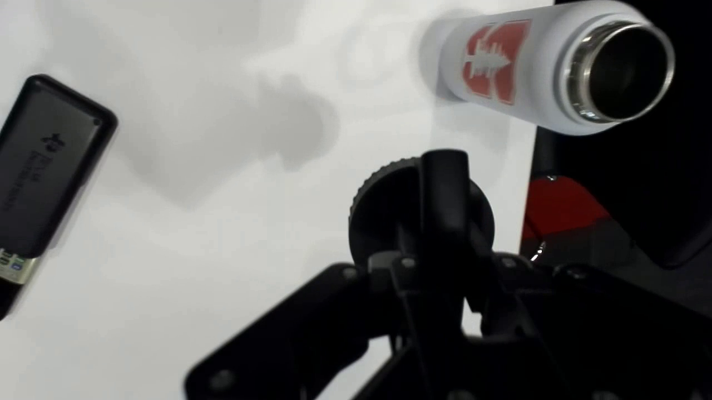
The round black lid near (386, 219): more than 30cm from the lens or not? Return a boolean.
False
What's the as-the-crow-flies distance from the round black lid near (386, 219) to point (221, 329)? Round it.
45cm.
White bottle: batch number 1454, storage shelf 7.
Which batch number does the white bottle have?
The white bottle's batch number is 1454.
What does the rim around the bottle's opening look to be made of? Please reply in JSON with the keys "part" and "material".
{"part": "bottle rim", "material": "metal"}
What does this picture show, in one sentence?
It shows a black gripper above a white surface, with an open white bottle, a round black lid-like object and a dark rectangular item nearby.
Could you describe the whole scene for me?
A dark gripper reaches over a white surface, with a round black object with a ridged edge by its tip. An open white bottle with a red and white tree logo is at the upper right, and a dark rectangular object with rounded corners is at the left. Past the edge of the surface, the background is mostly dark with a patch of red.
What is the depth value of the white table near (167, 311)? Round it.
53cm.
